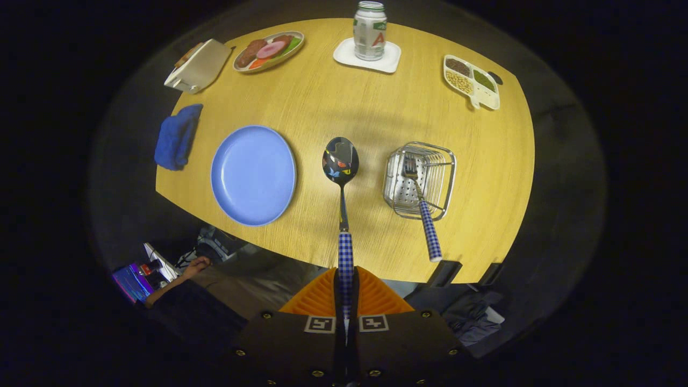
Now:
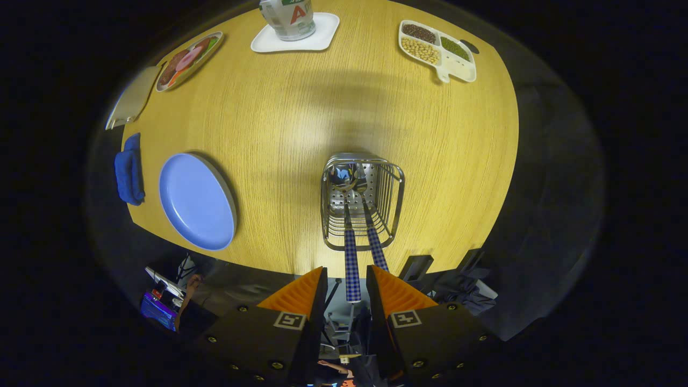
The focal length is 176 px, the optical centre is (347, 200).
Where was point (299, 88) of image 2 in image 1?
[372, 100]
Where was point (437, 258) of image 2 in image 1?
[465, 266]
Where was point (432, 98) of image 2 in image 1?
[467, 121]
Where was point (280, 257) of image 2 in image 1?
[318, 246]
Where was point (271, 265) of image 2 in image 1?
[306, 254]
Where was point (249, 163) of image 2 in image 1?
[319, 149]
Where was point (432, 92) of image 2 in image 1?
[467, 117]
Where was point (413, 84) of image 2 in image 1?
[453, 110]
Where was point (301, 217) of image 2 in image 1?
[354, 205]
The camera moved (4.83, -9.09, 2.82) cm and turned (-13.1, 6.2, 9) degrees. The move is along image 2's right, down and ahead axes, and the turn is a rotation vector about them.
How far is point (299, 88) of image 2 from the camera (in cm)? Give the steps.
Match in image 1: (372, 100)
Lens distortion: too large to triangulate
Depth ≈ 19.2 cm
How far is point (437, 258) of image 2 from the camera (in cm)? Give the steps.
Match in image 1: (465, 266)
Lens distortion: too large to triangulate
Depth ≈ 34.3 cm
